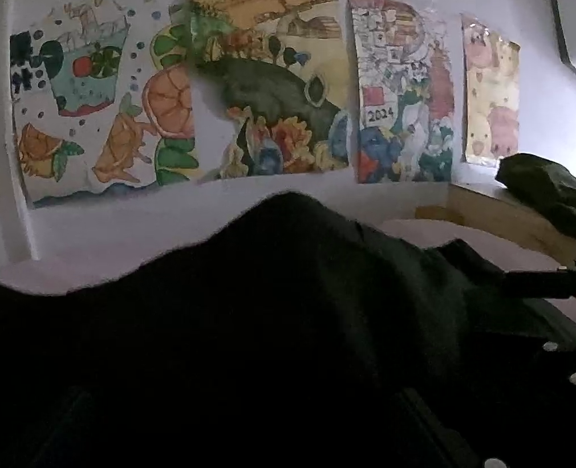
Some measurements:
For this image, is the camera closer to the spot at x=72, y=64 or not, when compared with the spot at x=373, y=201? yes
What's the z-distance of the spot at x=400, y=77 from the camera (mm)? about 585 millimetres
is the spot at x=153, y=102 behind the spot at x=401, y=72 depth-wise no
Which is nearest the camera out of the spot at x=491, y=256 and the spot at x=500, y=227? the spot at x=491, y=256
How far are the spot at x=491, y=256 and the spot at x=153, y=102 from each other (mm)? about 501 millimetres
